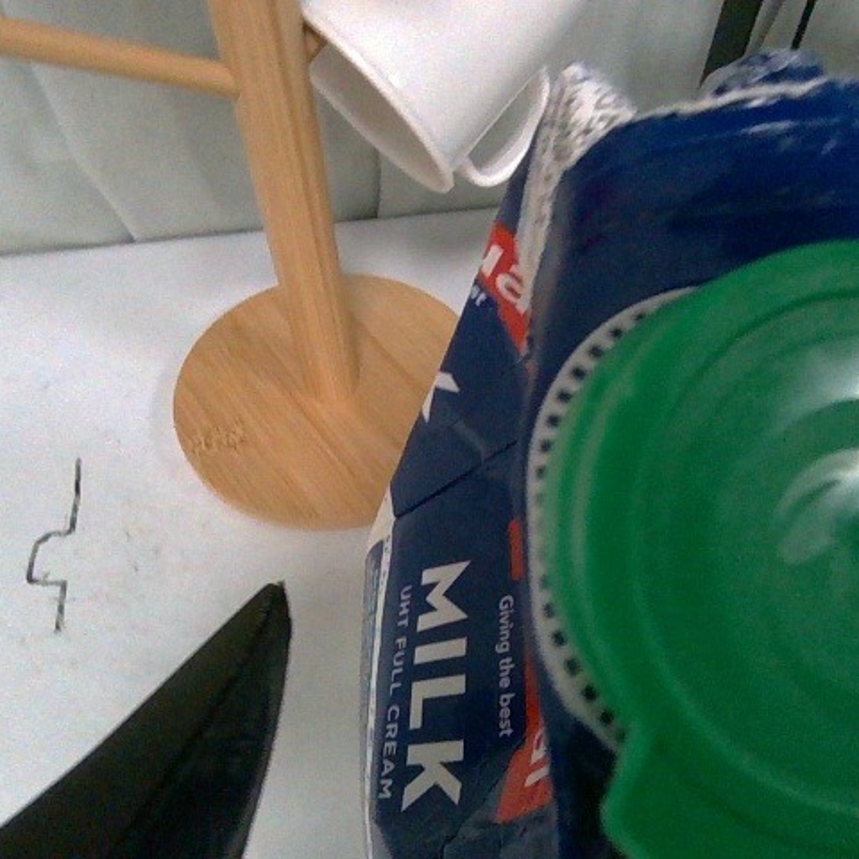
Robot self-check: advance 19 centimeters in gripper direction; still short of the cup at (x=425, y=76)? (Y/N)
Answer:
N
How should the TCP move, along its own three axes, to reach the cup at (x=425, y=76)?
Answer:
left by 0.9 centimeters, then up by 5.9 centimeters, then forward by 12.4 centimeters
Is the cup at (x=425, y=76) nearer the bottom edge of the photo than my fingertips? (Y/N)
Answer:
N
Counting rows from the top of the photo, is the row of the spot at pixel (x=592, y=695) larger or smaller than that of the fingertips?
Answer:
larger
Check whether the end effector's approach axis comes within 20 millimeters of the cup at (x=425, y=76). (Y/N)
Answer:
N
